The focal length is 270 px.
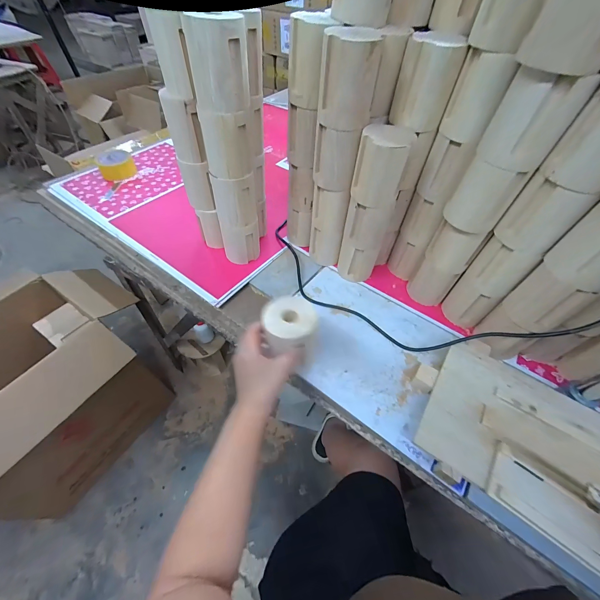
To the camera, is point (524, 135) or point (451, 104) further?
point (451, 104)

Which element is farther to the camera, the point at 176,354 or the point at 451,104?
the point at 176,354

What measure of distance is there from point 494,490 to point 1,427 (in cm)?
87.8

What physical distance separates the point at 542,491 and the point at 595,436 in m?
0.14

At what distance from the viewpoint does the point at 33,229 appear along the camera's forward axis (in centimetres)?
175.0

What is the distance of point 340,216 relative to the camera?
53.7 cm

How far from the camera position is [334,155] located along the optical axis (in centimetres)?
43.9

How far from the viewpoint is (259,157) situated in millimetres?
541

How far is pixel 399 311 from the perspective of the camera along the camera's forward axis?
57.6cm

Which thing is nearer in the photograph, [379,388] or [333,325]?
[379,388]

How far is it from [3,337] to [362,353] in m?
0.98

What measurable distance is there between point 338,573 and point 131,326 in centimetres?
123.8

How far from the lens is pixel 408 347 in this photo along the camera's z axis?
0.52 m

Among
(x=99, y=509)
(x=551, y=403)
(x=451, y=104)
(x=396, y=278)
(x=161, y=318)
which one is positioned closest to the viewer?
(x=451, y=104)

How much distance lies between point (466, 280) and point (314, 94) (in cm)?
41.1

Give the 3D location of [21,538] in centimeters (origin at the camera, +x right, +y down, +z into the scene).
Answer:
(-84.3, 72.1, 82.9)

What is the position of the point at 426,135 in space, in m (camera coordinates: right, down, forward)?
(0.198, -0.257, 0.429)

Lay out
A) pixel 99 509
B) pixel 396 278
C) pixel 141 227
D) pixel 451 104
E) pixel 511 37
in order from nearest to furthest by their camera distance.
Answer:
pixel 511 37 → pixel 451 104 → pixel 396 278 → pixel 141 227 → pixel 99 509

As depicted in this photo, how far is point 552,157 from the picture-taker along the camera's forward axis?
0.34 m

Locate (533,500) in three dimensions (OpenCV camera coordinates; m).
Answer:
(0.297, 0.255, 0.349)

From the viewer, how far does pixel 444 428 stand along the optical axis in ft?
1.34

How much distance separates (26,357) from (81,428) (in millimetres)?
281

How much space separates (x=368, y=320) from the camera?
21.79 inches
